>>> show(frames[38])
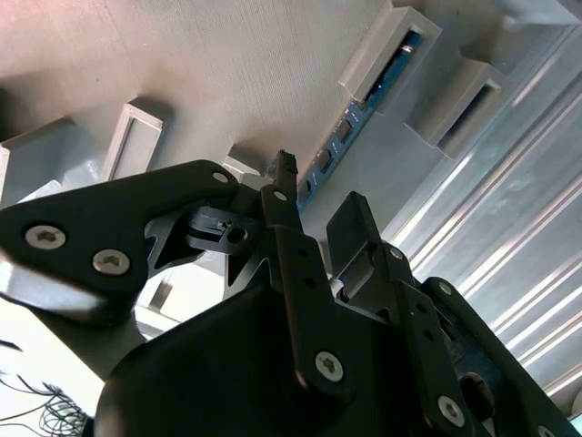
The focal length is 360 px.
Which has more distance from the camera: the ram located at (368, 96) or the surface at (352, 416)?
ram located at (368, 96)
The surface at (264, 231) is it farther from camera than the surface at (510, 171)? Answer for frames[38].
No.
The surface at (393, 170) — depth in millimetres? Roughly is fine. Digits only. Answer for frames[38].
175
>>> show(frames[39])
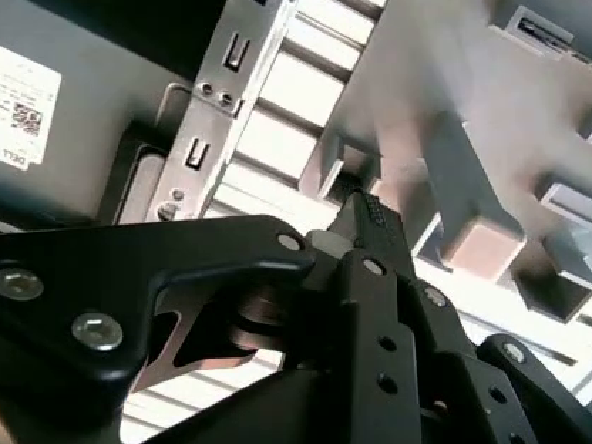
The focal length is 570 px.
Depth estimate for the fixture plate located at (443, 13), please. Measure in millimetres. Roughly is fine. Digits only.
323
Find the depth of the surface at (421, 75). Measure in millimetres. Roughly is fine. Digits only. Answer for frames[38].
153
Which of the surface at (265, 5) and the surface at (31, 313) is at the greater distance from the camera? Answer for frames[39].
surface at (265, 5)
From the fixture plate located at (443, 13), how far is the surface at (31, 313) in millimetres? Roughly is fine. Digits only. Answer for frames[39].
304
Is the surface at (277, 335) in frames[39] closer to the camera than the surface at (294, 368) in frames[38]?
No.
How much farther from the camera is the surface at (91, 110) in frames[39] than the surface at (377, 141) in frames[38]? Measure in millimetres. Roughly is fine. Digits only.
39
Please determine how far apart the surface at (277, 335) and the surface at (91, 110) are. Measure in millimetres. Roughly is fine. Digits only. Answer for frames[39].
129
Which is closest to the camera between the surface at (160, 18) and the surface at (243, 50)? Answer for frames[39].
surface at (243, 50)
